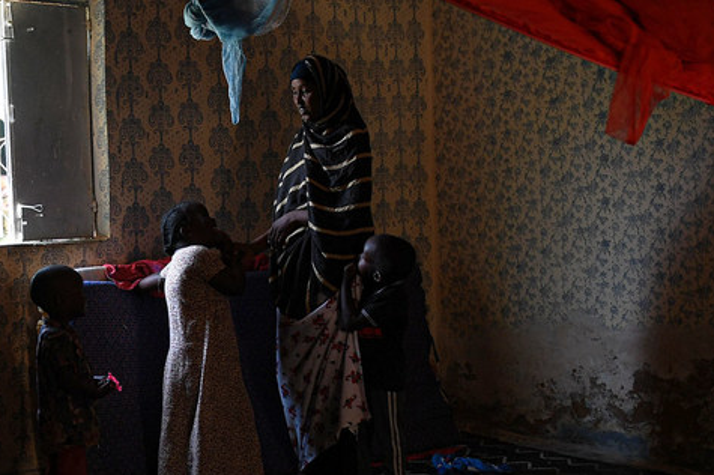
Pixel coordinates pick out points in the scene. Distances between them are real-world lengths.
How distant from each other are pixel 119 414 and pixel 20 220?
1.15 m

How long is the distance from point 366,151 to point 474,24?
1961 millimetres

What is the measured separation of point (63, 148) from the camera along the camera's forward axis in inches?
199

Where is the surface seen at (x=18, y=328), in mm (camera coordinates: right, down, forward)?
(-1651, 439, 4736)

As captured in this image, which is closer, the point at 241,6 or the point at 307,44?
the point at 241,6

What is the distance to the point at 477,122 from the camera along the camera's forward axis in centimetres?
618

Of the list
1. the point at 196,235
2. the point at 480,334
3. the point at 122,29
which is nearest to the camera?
the point at 196,235

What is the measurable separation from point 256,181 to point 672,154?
2136 mm

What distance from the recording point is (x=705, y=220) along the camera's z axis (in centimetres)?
506

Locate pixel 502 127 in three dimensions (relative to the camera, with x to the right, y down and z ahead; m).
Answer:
(0.82, -0.62, 6.03)

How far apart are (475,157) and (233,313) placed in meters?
1.96

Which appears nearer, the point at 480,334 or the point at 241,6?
the point at 241,6

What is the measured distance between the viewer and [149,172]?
17.3 feet

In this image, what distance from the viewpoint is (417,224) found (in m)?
6.35

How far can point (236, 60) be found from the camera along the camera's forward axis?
15.5 feet

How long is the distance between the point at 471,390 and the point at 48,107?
2.99 meters

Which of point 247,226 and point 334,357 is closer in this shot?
point 334,357

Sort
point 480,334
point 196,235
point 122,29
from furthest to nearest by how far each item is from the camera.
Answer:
point 480,334
point 122,29
point 196,235

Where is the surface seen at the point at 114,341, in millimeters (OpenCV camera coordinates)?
(-1123, 483, 4562)

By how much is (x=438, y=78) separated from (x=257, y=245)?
211 centimetres

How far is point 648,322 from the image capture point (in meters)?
5.30

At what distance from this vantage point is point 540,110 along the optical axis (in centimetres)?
581

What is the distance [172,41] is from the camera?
212 inches
